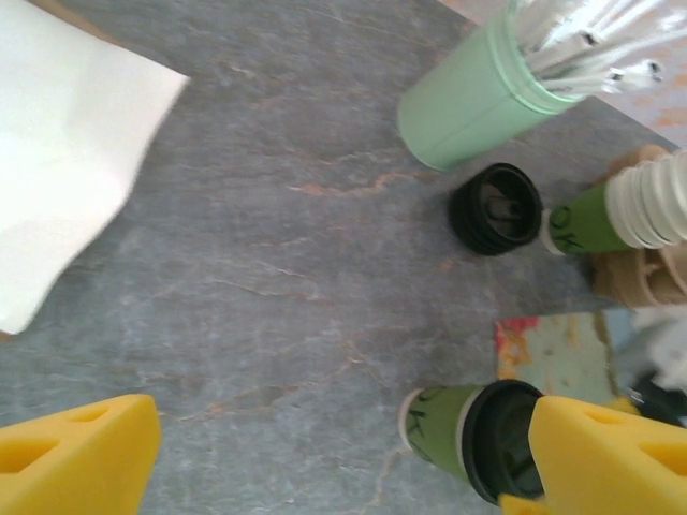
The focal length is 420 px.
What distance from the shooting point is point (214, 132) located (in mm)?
370

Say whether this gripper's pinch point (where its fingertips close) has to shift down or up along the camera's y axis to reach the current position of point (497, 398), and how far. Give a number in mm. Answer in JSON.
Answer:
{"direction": "down", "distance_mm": 66}

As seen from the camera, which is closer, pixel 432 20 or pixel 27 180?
pixel 27 180

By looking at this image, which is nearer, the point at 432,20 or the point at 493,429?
the point at 493,429

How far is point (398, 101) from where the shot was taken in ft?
1.546

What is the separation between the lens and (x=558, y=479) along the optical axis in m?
0.083

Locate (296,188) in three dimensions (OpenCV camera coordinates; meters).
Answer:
(-0.039, -0.066, 0.395)

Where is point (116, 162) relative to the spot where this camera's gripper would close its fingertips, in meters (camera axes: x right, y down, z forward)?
(-0.149, -0.098, 0.185)

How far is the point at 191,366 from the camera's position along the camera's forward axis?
12.82 inches

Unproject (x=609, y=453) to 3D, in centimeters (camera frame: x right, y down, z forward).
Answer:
(4.4, 3.2, 6.8)

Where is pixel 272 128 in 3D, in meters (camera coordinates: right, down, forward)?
(-0.062, -0.122, 0.396)

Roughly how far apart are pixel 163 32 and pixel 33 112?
0.481 feet

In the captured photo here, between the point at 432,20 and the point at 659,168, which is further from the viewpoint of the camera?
the point at 432,20

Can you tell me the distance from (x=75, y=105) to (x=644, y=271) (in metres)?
0.576

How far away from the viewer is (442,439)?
0.321 m

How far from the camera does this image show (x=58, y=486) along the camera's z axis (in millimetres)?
63

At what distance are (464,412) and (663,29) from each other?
334 mm

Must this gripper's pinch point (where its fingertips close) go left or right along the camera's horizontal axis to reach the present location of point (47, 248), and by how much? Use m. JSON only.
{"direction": "left", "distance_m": 0.177}

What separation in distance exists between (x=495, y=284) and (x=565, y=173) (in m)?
0.222

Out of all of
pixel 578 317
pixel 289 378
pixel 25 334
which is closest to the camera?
pixel 25 334

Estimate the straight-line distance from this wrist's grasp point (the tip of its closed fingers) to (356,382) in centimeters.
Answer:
30.0

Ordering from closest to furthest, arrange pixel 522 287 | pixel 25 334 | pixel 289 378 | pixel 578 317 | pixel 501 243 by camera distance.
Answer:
1. pixel 25 334
2. pixel 289 378
3. pixel 578 317
4. pixel 501 243
5. pixel 522 287

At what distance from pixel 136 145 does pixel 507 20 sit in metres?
0.297

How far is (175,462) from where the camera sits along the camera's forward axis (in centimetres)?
30.8

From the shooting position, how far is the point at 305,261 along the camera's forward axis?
38.4cm

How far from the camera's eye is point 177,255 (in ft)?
1.106

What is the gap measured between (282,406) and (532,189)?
0.335 m
